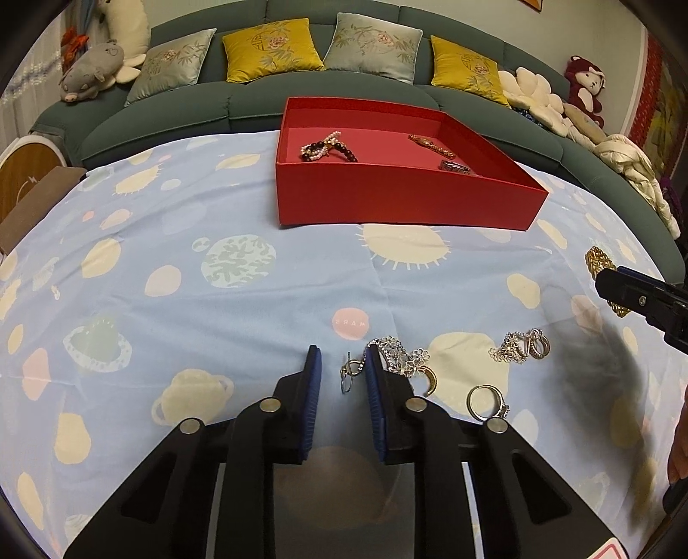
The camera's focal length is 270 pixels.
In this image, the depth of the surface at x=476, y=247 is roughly 0.192 metres.
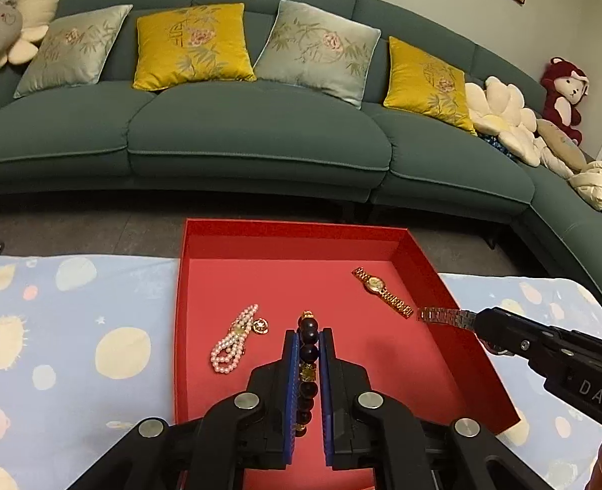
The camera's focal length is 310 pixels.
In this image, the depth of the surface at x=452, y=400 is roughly 0.230 metres.
